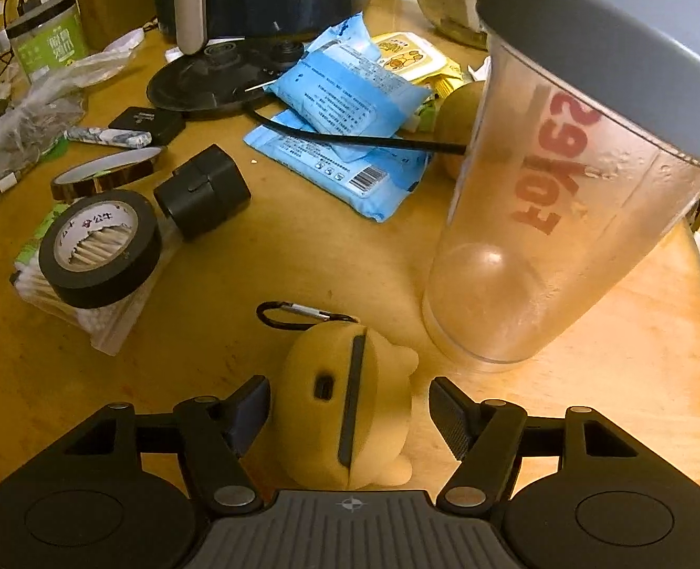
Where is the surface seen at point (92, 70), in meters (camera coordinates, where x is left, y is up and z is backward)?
(0.266, 0.222, -0.299)

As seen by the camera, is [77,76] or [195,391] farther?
[77,76]

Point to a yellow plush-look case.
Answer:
(345, 412)

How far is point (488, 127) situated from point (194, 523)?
0.385ft

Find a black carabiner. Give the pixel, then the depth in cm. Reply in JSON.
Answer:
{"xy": [277, 314], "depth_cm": 19.8}

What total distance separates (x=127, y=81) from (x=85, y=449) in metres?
0.420

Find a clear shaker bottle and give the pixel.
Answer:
(565, 186)

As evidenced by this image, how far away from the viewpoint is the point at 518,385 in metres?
0.182

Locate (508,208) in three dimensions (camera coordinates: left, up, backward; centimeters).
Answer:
(-4.8, 2.3, -11.1)

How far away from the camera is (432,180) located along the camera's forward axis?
0.254 metres

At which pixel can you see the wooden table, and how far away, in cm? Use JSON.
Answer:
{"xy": [303, 280], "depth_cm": 21.0}

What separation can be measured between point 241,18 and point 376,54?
0.187 meters

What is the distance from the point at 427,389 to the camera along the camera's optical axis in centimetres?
18.0

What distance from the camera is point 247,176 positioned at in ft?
0.826

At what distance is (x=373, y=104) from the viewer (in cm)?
23.8

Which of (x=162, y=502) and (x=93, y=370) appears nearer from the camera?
(x=162, y=502)

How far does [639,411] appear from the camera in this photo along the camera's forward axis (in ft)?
0.570

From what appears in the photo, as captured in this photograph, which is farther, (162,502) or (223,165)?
(223,165)

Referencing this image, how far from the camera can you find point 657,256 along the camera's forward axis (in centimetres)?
24.0

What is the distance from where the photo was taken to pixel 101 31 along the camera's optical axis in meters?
0.354

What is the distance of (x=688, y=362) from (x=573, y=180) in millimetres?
220
